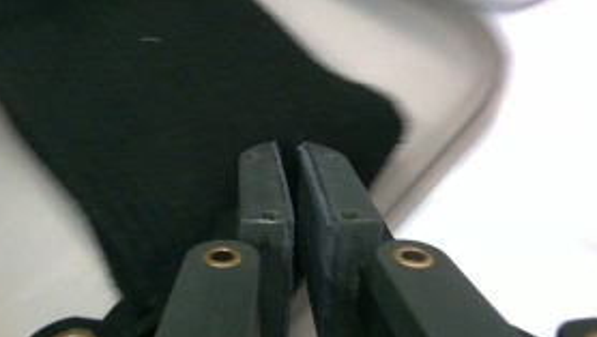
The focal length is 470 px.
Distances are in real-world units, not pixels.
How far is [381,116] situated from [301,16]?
0.06 metres

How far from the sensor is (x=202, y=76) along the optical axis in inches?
4.85

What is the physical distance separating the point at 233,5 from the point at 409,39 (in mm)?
61

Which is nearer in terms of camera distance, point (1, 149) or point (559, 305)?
point (559, 305)

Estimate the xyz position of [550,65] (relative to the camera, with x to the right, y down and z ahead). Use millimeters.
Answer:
(80, -33, 156)

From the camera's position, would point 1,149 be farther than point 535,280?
Yes

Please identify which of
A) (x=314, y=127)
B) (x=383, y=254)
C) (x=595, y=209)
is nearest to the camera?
(x=383, y=254)

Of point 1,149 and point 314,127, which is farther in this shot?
point 1,149

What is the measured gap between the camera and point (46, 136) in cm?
11.8

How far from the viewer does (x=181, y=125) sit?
0.365 ft

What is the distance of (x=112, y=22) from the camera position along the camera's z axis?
0.14 meters

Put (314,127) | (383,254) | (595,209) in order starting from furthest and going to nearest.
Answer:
(595,209) → (314,127) → (383,254)

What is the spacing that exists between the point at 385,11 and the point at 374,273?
126 millimetres

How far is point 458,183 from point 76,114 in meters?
0.11

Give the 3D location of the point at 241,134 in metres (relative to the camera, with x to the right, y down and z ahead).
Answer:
(-0.014, -0.008, 0.111)

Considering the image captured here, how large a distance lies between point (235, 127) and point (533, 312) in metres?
0.09

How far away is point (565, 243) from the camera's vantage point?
0.424ft

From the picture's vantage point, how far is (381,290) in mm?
65

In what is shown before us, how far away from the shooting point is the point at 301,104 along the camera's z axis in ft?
0.39

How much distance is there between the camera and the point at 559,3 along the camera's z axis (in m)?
0.17

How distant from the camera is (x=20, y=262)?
128 millimetres

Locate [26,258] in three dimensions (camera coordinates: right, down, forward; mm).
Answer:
(-79, 26, 128)

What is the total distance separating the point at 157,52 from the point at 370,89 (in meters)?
0.07
